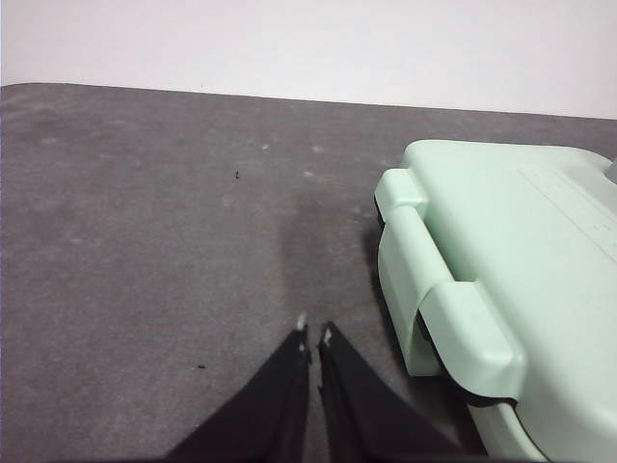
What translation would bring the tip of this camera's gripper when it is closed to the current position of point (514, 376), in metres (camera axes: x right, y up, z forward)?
(0.078, -0.028, 0.052)

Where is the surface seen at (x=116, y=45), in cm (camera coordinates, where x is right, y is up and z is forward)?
(-28.5, 26.6, 62.8)

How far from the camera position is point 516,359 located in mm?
174

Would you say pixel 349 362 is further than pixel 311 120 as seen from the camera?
No

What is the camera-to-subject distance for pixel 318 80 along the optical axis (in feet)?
2.24

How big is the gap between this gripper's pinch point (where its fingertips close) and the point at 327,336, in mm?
14

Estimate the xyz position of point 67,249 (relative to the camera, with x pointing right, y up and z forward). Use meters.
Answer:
(-0.183, -0.013, 0.324)

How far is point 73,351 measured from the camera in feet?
0.81

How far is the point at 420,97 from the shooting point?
0.71m

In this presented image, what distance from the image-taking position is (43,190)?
389mm

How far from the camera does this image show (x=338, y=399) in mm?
90

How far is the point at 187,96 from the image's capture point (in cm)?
65.5

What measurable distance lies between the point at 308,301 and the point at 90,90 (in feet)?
1.72

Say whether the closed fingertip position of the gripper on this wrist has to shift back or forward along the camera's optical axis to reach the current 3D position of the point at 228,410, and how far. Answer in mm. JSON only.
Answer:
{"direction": "back", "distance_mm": 44}

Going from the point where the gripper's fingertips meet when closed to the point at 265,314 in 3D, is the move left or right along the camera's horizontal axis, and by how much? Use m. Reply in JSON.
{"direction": "left", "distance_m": 0.034}

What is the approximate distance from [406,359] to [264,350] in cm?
8.3

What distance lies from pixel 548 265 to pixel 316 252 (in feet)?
0.58

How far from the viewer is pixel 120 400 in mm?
226

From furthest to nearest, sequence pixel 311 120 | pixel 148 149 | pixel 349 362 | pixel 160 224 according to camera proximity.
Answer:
pixel 311 120 → pixel 148 149 → pixel 160 224 → pixel 349 362

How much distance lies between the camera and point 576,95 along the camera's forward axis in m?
0.73

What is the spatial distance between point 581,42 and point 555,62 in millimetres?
44

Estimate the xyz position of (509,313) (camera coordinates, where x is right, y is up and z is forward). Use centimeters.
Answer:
(8.3, -3.5, 18.8)

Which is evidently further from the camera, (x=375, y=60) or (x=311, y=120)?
(x=375, y=60)

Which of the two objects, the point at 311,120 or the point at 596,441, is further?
the point at 311,120

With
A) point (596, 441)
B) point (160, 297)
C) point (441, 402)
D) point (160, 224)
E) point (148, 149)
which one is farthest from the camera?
point (148, 149)

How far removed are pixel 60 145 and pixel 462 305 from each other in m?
0.45

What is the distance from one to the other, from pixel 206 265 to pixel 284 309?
0.235ft
